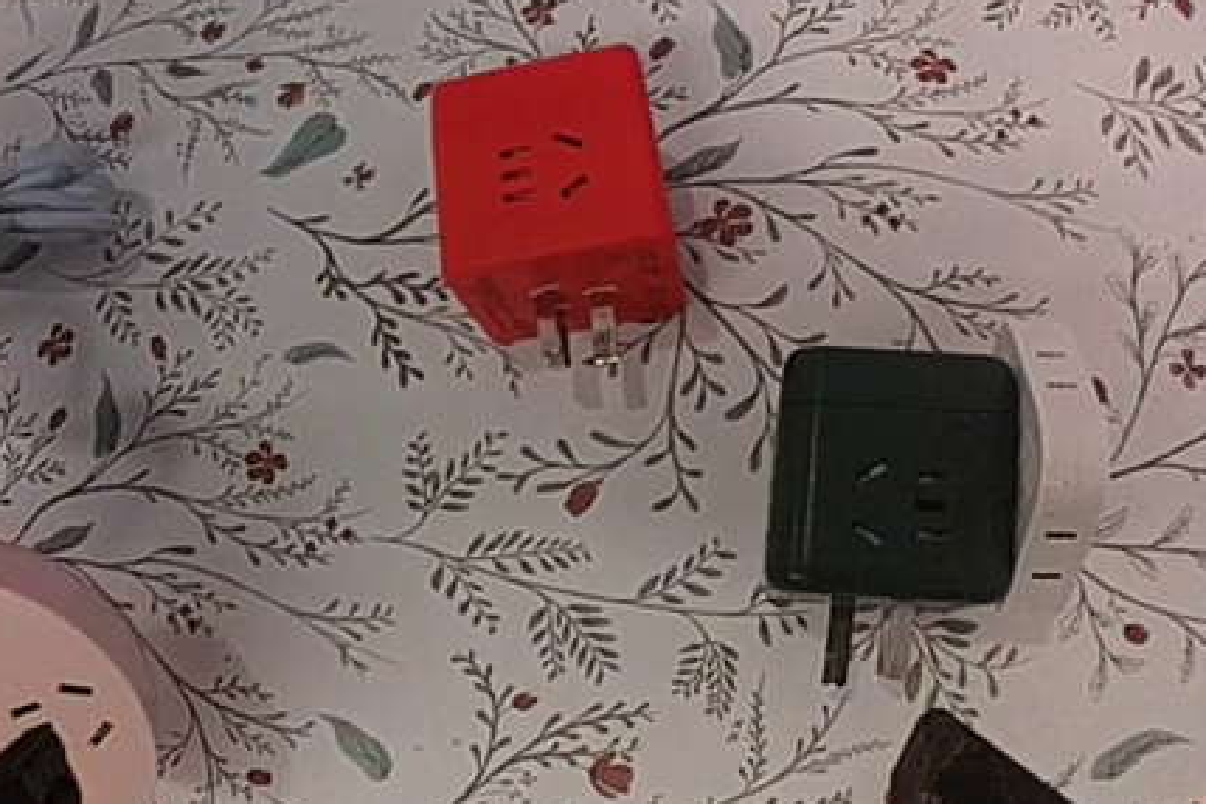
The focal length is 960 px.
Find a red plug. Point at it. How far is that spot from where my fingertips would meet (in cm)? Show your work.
Where the fingertips would meet: pixel (484, 790), depth ≈ 9.3 cm
Red plug: pixel (555, 195), depth ≈ 23.8 cm
Forward = object depth − fingertip depth = 23.8 − 9.3 = 14.5 cm
Right of the fingertips ≈ 1.9 cm
Down from the fingertips ≈ -7.8 cm
Total distance = √(forward² + right² + down²) = √(14.5² + 1.9² + (-7.8)²) = 16.6 cm
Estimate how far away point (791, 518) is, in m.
0.199
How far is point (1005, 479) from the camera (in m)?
0.188
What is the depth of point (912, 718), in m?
0.223
